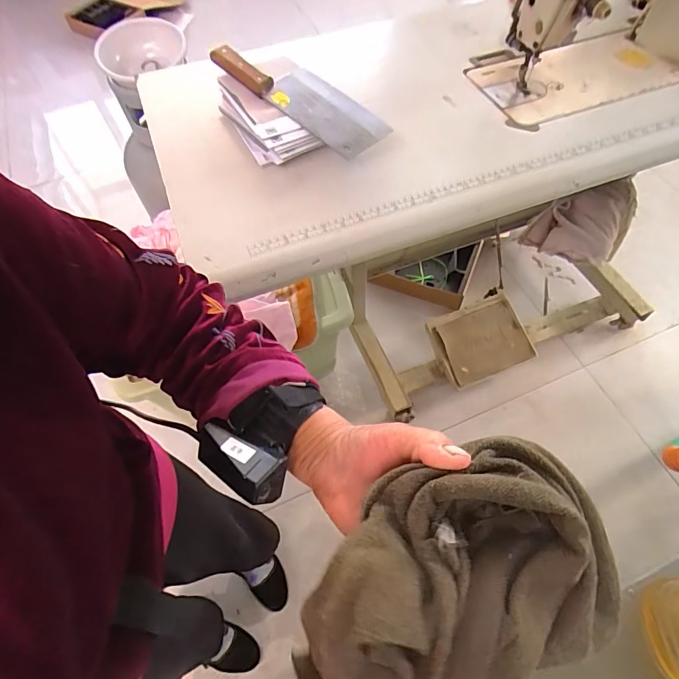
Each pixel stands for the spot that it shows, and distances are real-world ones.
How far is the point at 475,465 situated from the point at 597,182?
595mm

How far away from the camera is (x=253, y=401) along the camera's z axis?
1.007 feet

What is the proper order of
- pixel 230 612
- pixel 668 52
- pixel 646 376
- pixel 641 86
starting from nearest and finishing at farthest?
pixel 641 86 < pixel 668 52 < pixel 230 612 < pixel 646 376

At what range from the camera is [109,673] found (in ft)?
0.947

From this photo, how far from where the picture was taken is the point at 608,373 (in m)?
1.324

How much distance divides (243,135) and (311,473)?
21.67 inches

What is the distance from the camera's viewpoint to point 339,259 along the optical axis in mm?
554

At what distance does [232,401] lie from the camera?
31.0 centimetres

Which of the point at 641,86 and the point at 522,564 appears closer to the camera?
the point at 522,564

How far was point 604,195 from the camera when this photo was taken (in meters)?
0.793

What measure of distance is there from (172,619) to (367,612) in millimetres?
915

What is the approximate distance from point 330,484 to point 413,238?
39.1cm

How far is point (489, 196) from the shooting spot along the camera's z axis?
590 mm

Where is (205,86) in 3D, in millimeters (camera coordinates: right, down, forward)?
(-216, -408, 693)

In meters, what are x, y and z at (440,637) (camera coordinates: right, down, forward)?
(0.043, 0.128, 0.185)

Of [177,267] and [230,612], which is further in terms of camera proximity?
[230,612]

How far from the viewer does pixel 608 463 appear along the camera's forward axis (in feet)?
3.956

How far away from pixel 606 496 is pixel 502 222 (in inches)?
32.53

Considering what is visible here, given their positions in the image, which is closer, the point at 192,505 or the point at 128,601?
the point at 128,601

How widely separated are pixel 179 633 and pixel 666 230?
1.783 metres

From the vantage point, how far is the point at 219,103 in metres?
0.678

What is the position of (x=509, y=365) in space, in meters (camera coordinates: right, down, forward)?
(0.501, 0.078, 1.271)

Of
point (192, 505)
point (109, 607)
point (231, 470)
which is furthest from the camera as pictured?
point (192, 505)
